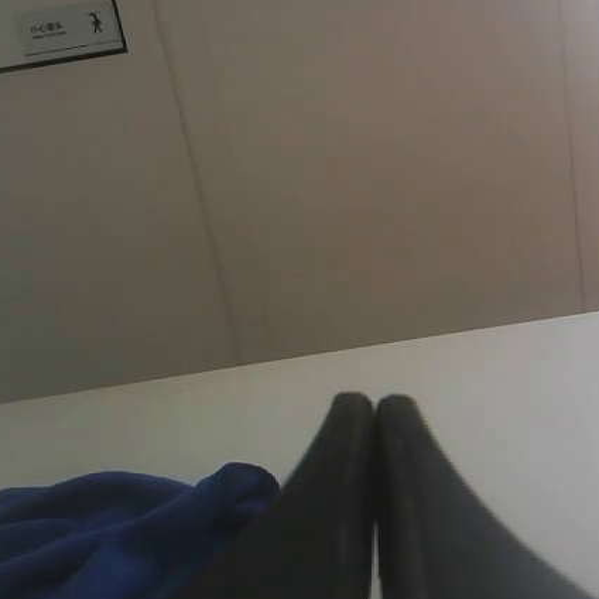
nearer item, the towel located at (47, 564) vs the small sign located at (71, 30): The towel
